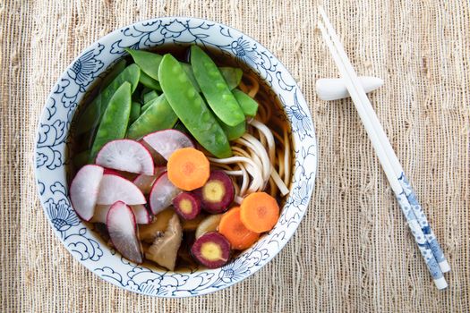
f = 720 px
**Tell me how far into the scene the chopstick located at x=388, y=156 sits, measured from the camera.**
539 millimetres

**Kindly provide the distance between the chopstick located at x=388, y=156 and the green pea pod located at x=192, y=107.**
158 millimetres

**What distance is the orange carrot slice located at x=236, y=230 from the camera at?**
497 millimetres

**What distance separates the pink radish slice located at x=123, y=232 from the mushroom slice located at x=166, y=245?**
31 millimetres

